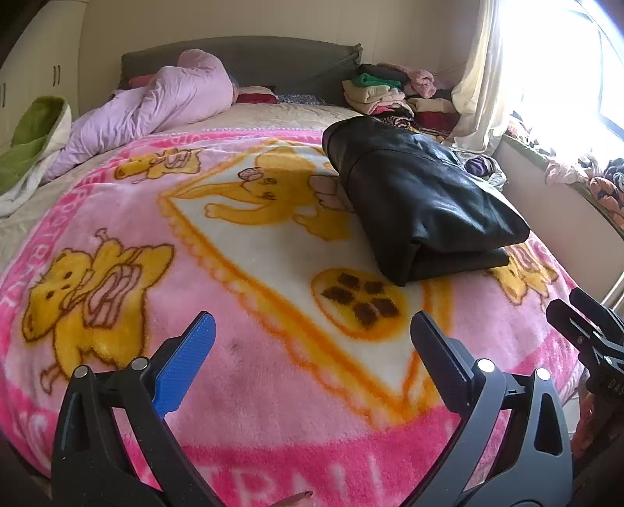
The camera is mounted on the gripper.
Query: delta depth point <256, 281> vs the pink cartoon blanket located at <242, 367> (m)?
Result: 0.063
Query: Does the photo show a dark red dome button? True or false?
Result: false
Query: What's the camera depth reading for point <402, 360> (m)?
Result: 0.160
